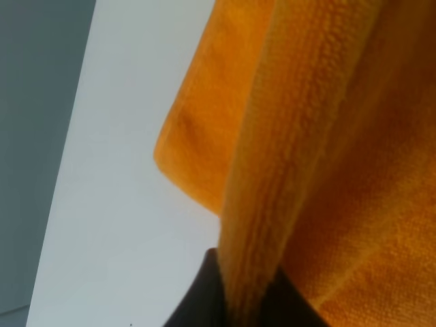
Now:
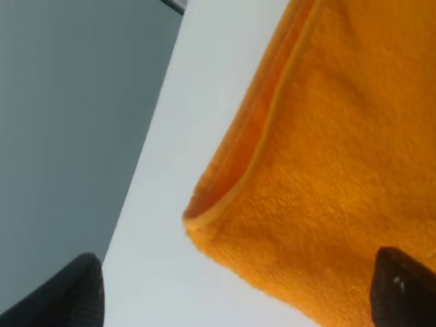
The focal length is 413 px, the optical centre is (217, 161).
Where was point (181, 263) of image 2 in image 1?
[128, 187]
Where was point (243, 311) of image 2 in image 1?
[180, 219]
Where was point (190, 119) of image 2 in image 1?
[123, 58]
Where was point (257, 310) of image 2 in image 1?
[191, 216]
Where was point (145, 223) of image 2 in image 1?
[94, 156]
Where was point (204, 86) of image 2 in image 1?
[132, 26]
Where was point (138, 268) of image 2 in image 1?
[93, 196]
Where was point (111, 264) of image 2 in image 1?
[70, 196]
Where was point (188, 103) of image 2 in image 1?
[119, 43]
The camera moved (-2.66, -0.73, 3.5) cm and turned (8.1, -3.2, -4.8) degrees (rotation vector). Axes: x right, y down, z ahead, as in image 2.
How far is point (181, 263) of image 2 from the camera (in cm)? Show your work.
Match in image 1: (128, 187)
Lens distortion: small
With the camera's turn undone = (128, 187) rotated by (-8.1, 3.2, 4.8) degrees = (146, 239)
Shift in x = 146 - 181 = -35 px
Pixels from centre = 146 - 217 = -71 px
Depth = (focal length · move right - pixels from centre · move ahead) / shift = (413 · (-2.66) - (-71) · 3.5) / (-35) = (-1098.58 - (-248.5)) / (-35) = -850.08 / (-35) = 24.3 cm
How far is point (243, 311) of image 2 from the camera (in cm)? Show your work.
Match in image 1: (180, 219)
Lens distortion: small
With the camera's turn undone = (180, 219) rotated by (-8.1, 3.2, 4.8) degrees = (195, 277)
Shift in x = 195 - 243 = -48 px
Pixels from centre = 195 - 217 = -22 px
Depth = (focal length · move right - pixels from centre · move ahead) / shift = (413 · (-2.66) - (-22) · 3.5) / (-48) = (-1098.58 - (-77)) / (-48) = -1021.58 / (-48) = 21.3 cm
